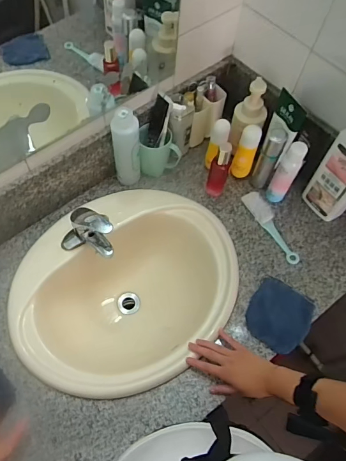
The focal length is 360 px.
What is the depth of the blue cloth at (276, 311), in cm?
76.5
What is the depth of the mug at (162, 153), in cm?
90.4
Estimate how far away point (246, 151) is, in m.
0.851
